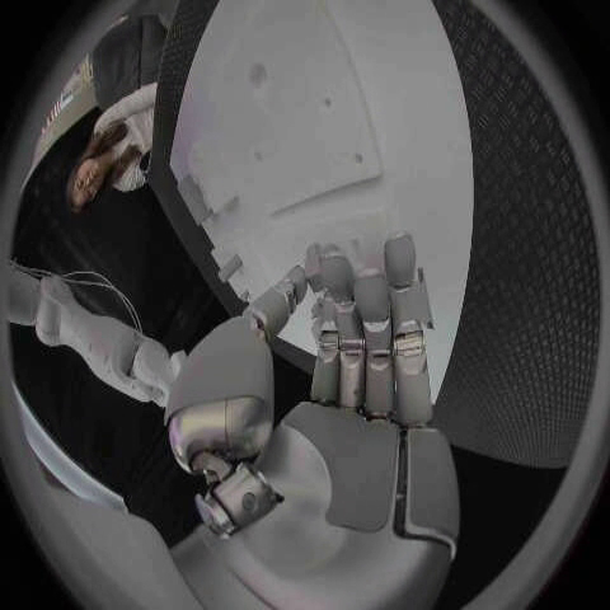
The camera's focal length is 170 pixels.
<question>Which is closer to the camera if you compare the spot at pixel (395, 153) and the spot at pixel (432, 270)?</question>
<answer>spot at pixel (395, 153)</answer>
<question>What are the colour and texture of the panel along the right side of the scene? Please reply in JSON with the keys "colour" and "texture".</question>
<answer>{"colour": "dark grey", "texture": "patterned"}</answer>
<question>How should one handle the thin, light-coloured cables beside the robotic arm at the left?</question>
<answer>Gently, without pulling or snagging them.</answer>
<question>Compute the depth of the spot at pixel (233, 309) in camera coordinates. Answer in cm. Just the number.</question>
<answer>58.0</answer>
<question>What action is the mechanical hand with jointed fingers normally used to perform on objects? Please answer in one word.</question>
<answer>Grasping</answer>
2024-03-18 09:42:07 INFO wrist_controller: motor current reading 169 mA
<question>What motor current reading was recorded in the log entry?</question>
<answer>169 mA</answer>
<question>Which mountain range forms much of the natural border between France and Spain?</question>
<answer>The Pyrenees</answer>
